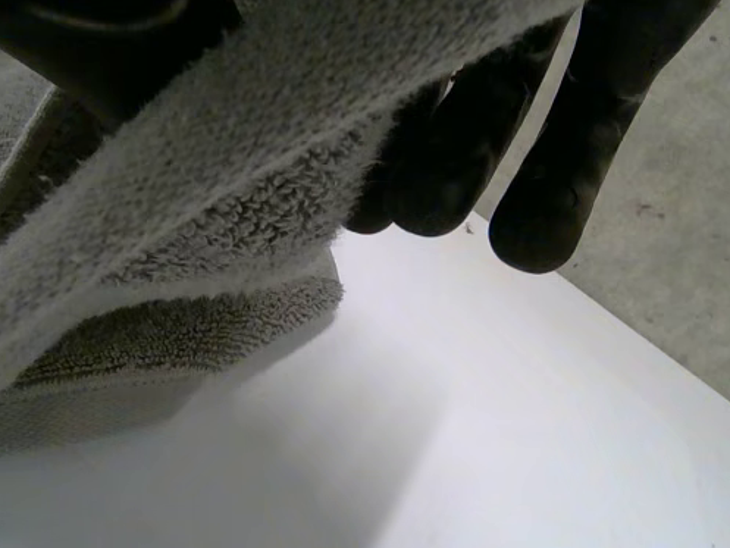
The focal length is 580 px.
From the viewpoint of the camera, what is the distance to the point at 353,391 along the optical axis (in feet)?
0.837

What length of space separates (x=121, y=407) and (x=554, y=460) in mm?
220

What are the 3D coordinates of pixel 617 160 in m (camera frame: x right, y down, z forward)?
(0.257, -0.115, 0.593)

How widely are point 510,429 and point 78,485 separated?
0.213 metres

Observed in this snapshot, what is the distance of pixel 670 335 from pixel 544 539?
0.445 metres

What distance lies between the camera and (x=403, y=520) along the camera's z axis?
214mm

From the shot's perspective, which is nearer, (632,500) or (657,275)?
(632,500)

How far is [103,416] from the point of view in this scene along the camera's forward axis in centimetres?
17.7

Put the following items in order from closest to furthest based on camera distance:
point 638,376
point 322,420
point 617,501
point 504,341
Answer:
point 322,420 → point 617,501 → point 504,341 → point 638,376

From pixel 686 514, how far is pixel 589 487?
0.288 feet

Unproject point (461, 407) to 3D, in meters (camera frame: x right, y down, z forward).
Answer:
(0.049, 0.067, 0.292)

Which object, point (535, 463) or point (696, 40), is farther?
point (696, 40)

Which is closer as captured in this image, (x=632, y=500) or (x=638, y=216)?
(x=632, y=500)

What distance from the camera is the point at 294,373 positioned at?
242 millimetres

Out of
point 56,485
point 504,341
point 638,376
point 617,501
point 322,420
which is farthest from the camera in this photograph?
point 638,376

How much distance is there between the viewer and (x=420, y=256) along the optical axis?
1.442 feet

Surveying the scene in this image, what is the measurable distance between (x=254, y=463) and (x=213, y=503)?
23 millimetres

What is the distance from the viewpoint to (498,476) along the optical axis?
0.265 metres

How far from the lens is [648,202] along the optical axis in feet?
1.941

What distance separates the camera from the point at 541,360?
40.1 cm

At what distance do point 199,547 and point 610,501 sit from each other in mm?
227

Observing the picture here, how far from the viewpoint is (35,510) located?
14.6 centimetres

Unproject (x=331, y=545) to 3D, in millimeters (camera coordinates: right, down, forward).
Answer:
(-11, 89, 188)
